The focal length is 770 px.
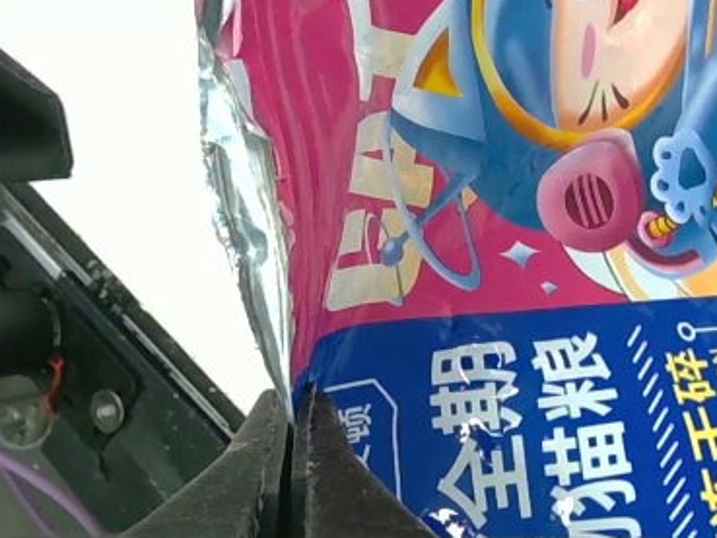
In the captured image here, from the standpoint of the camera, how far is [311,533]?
0.255ft

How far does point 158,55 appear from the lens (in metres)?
0.51

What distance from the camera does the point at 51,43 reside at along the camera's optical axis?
0.55 m

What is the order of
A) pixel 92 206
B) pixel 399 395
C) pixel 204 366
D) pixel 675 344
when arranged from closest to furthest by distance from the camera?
pixel 399 395, pixel 675 344, pixel 204 366, pixel 92 206

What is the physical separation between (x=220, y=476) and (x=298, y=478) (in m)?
0.01

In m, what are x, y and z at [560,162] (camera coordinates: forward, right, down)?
(0.191, 0.050, -0.026)

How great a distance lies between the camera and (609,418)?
0.18 metres

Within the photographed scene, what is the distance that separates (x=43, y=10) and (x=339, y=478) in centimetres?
55.4

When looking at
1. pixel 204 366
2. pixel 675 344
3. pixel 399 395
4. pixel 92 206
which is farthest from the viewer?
pixel 92 206

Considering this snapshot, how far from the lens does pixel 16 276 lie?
55.4 cm

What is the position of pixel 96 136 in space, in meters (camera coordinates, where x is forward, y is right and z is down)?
(0.532, -0.184, -0.092)

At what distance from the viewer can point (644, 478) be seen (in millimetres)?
181

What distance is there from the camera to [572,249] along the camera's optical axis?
19.4cm

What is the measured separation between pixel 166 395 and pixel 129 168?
156 mm

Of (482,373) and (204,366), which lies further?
(204,366)

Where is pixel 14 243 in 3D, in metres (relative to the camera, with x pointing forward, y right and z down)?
(0.559, -0.257, -0.019)

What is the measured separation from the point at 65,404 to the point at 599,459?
45.7cm

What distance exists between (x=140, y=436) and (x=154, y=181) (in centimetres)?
17.4

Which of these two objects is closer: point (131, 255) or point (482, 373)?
point (482, 373)

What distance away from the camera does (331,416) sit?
12.5cm

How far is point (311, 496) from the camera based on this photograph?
8.9cm

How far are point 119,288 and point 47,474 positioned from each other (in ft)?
0.53
